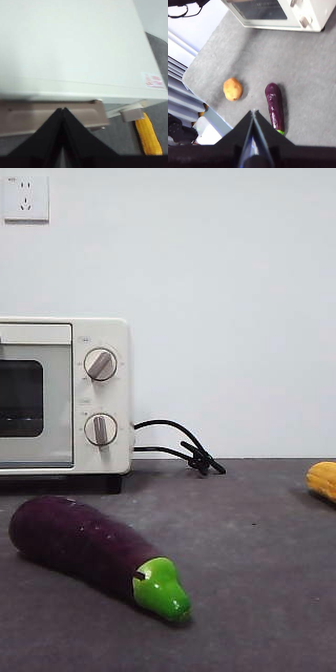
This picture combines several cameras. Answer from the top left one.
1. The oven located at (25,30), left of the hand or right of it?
Left, as far as I can tell.
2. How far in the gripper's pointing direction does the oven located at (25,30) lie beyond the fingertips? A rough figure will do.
9cm from the fingertips.
